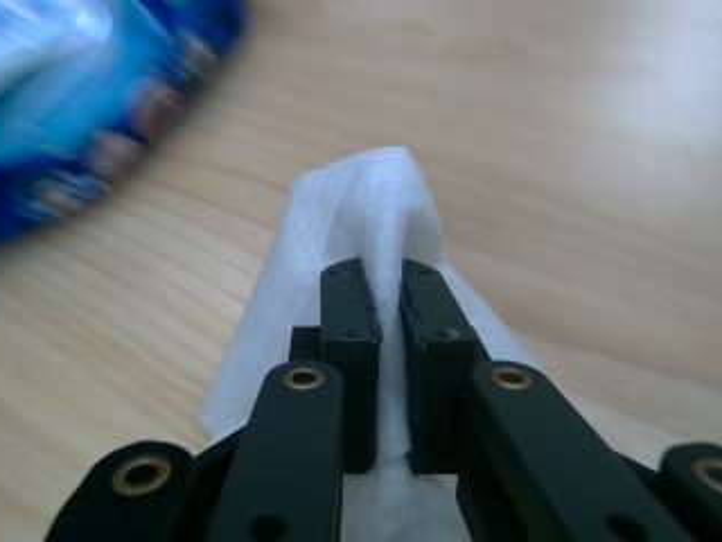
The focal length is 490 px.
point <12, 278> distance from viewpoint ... 15.8 cm
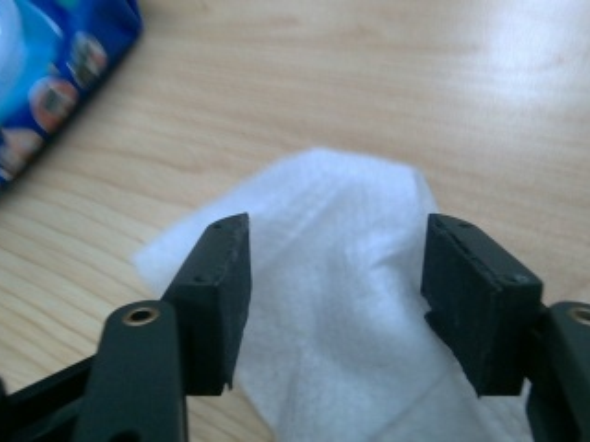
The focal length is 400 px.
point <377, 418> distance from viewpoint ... 8.5 cm
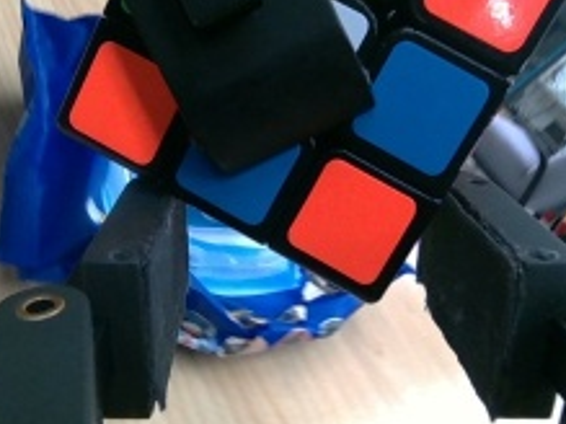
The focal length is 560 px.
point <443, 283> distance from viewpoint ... 9.3 cm
